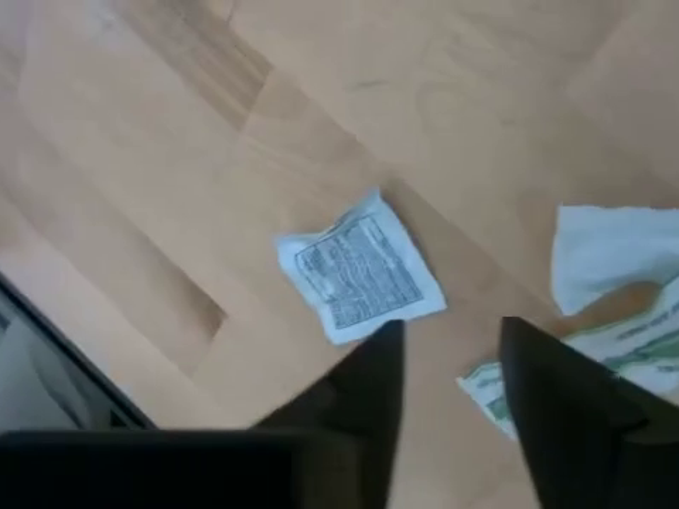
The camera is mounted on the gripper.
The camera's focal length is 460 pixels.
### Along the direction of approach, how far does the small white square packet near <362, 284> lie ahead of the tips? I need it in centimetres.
4.7 centimeters

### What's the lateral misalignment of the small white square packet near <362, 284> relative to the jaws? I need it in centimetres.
left 2.5 centimeters

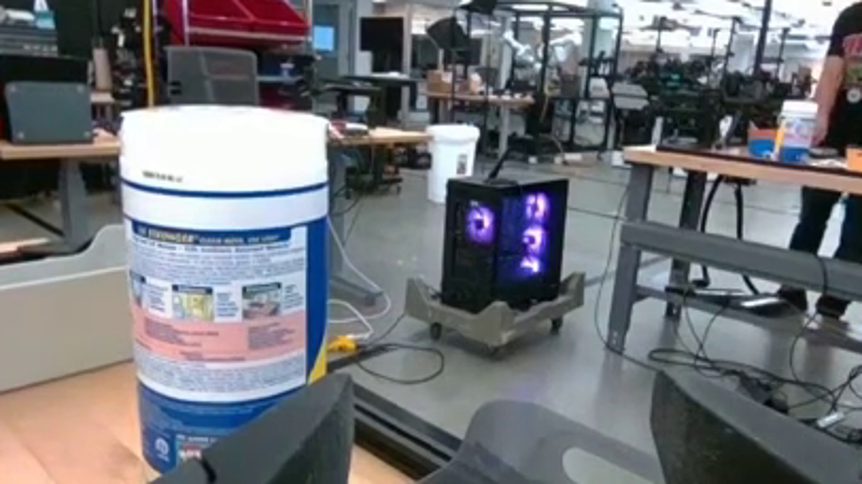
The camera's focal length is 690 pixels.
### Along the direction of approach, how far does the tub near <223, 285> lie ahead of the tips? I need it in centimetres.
23.4 centimeters

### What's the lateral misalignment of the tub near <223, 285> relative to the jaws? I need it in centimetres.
left 11.8 centimeters

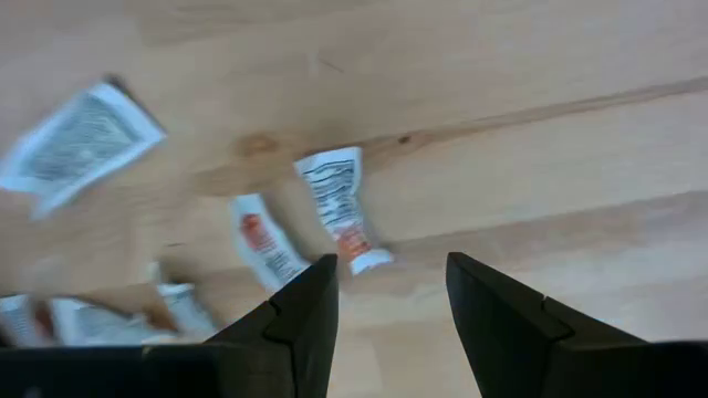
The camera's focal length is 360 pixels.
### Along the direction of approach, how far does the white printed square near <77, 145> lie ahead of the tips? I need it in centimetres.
3.5 centimeters

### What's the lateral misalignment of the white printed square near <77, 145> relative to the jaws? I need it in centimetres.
left 11.5 centimeters

